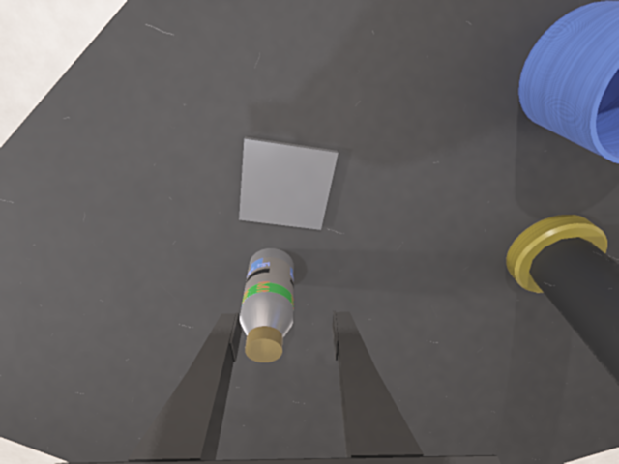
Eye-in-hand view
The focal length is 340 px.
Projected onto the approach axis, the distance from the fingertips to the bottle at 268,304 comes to 10.6cm.
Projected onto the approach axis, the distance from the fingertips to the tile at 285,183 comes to 17.7cm.
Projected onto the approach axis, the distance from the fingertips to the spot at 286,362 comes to 18.5cm.
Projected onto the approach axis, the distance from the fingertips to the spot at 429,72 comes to 18.4cm.
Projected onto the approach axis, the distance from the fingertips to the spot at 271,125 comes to 18.2cm.
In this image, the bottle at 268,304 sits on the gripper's left.
